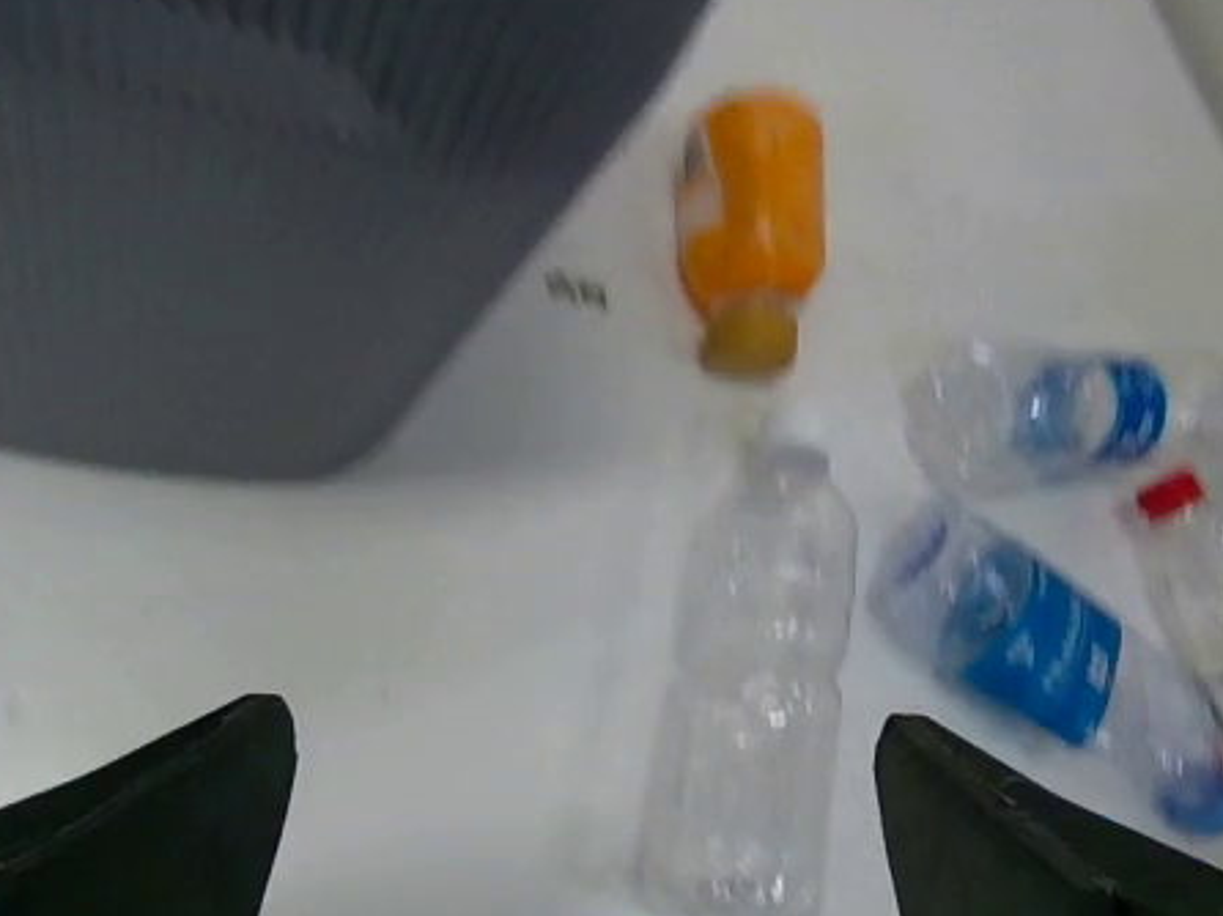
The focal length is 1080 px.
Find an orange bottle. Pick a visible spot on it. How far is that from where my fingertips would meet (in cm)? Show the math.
Where the fingertips would meet: pixel (578, 726), depth ~ 14.9 cm
Orange bottle: pixel (752, 154), depth ~ 45.2 cm
Ahead = object depth - fingertip depth = 45.2 - 14.9 = 30.3 cm
Right of the fingertips ~ 6.1 cm
Down from the fingertips ~ -20.6 cm
Total distance = sqrt(ahead**2 + right**2 + down**2) = sqrt(30.3**2 + 6.1**2 + (-20.6)**2) = 37.1 cm
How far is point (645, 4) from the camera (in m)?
0.191
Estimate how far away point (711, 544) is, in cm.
45.1
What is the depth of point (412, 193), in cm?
23.2
